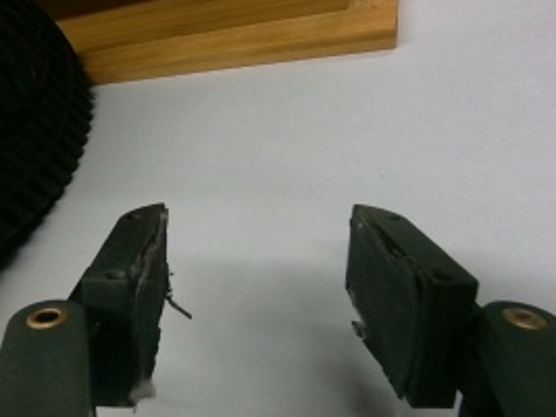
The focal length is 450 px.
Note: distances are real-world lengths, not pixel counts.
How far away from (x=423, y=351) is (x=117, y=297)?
0.048 meters

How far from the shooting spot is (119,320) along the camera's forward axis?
0.069 metres

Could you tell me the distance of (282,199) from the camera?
156 millimetres

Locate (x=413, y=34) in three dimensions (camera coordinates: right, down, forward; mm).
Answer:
(55, -72, 197)

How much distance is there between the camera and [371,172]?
155 mm

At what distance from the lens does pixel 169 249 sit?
15.4cm

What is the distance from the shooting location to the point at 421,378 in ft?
0.247

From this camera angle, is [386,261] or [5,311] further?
[5,311]

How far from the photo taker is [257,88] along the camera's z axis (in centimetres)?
20.0

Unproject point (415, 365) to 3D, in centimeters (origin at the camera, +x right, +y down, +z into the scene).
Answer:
(2.2, 2.5, 7.5)

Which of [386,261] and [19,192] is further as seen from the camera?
[19,192]

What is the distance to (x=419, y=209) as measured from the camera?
142 millimetres

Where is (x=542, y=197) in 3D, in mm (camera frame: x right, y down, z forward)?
(73, -3, 135)

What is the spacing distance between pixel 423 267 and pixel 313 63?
146mm

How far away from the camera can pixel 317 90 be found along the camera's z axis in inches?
7.44

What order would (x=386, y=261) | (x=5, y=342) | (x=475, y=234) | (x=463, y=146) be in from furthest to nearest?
(x=463, y=146), (x=475, y=234), (x=386, y=261), (x=5, y=342)

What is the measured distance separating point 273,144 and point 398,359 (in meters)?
0.110

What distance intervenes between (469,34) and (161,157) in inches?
5.19

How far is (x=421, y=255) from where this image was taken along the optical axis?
7.9 centimetres

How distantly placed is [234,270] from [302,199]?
0.034 meters

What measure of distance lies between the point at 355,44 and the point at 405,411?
0.145 m

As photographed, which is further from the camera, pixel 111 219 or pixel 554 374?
pixel 111 219

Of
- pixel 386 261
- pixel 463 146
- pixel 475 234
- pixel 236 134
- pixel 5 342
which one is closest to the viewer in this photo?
pixel 5 342
